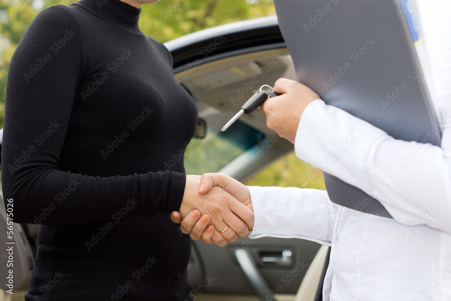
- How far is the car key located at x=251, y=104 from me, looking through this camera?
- 1000 millimetres.
